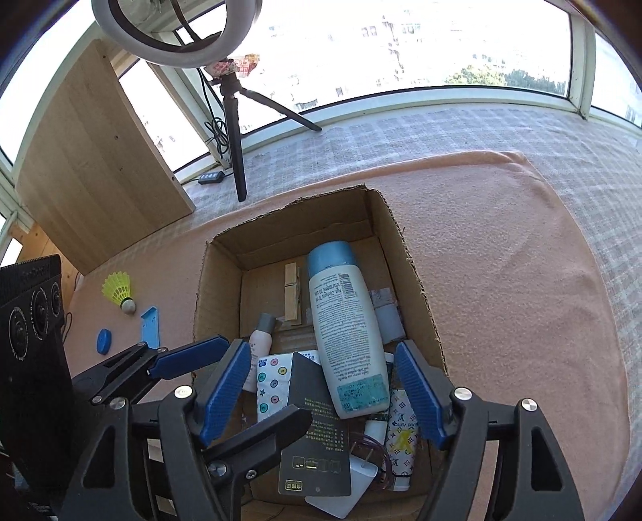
> Looking at this photo, is the spot at (146, 118) farther from the camera than the spot at (371, 481)? Write 1 for yes and 0 for no.
1
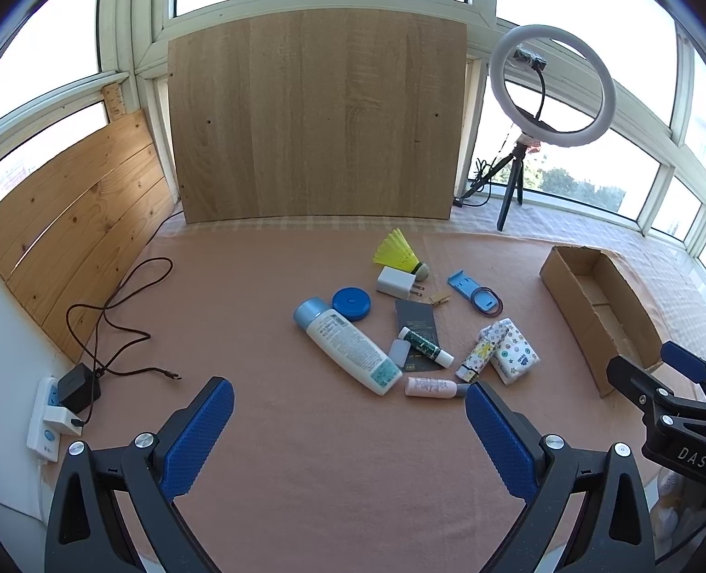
> Looking at this photo, is the spot at (499, 283) farther from the camera than the spot at (438, 429)? Write 1 for yes and 0 for no.
1
